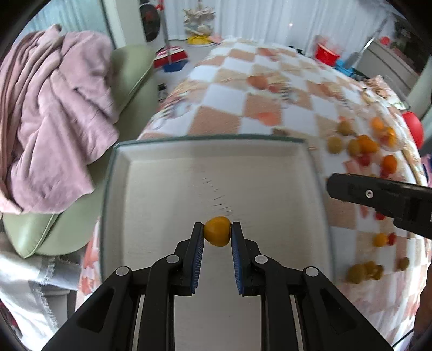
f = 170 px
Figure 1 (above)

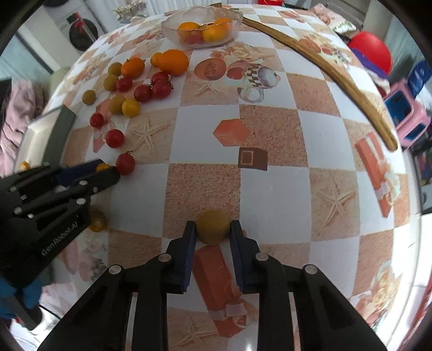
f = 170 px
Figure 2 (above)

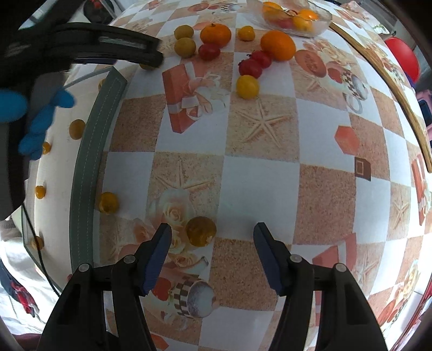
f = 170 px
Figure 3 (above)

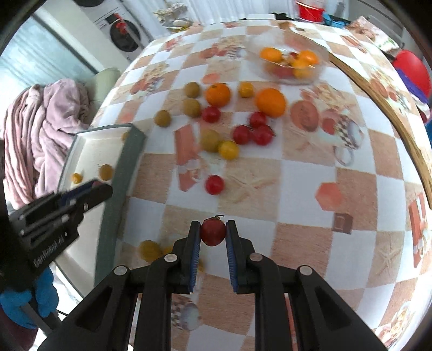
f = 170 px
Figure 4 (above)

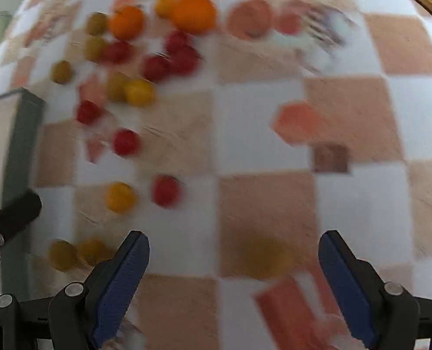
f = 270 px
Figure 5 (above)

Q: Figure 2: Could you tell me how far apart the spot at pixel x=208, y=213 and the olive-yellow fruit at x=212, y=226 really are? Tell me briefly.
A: roughly 0.011 m
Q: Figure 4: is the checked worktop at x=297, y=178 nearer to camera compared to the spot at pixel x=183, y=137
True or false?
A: True
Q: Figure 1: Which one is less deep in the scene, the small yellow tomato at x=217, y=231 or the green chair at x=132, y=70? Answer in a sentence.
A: The small yellow tomato is closer.
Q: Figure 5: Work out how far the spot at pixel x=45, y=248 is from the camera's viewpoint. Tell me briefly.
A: Depth: 0.209 m.
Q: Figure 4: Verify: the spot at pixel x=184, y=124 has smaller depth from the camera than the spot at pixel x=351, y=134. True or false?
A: False
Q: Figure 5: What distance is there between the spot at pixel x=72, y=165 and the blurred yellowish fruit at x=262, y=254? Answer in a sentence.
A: It comes to 0.176 m.
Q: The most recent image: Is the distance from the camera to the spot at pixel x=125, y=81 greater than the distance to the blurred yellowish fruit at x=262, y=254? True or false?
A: True
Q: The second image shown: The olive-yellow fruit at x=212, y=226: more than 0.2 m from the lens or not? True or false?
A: False
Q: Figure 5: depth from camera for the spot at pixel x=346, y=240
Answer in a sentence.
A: Its depth is about 0.147 m.
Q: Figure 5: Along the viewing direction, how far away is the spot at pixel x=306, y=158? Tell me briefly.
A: Close to 0.164 m.
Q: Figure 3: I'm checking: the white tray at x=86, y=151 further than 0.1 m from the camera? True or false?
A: True
